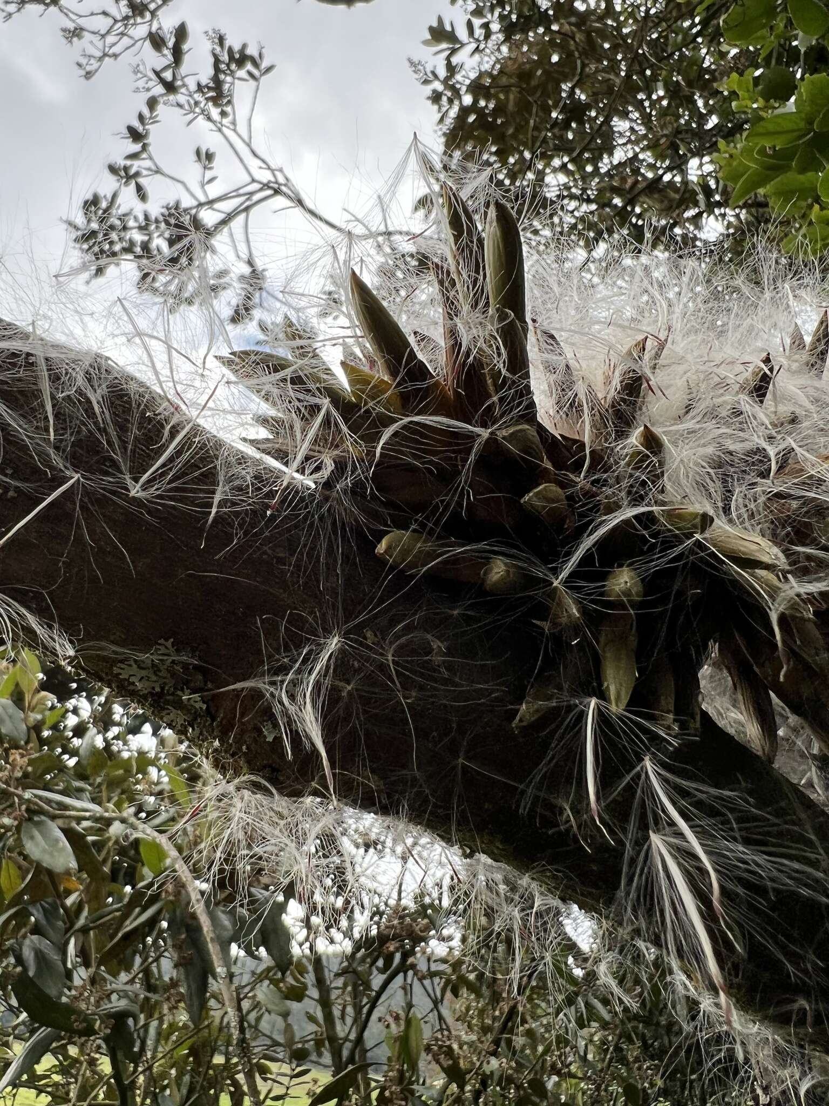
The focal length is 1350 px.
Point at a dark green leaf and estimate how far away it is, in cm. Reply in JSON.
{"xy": [50, 1009], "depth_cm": 70.2}
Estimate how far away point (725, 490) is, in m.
0.659
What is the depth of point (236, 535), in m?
0.601
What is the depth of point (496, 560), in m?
0.599
